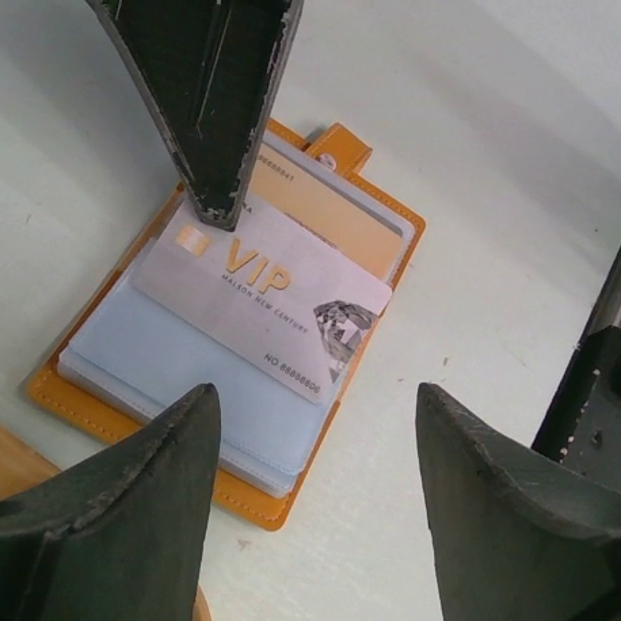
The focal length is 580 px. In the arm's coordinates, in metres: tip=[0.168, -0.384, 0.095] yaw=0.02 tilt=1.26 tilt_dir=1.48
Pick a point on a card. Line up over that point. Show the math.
Card: at (258, 284)
Where the gripper would land: (256, 440)
Gap right in the image: about -0.003 m
Gap up in the image: about 0.057 m
Image right, in the arm's axes = (cos(yaw), sin(yaw)) = (cos(0.02), sin(0.02)) = (1.000, 0.020)
Image up, in the arm's axes = (-sin(yaw), cos(yaw)) = (-0.020, 1.000)
Move = gap right * image right + gap up * image up = -0.003 * (1.000, 0.020) + 0.057 * (-0.020, 1.000) = (-0.004, 0.057) m
Target = tip + move = (0.168, -0.384) + (-0.004, 0.057) = (0.164, -0.327) m
Length of the move = sqrt((-0.004)^2 + 0.057^2) = 0.057 m
Lined up before moving (within 0.02 m)? 0.057 >= 0.02, so no
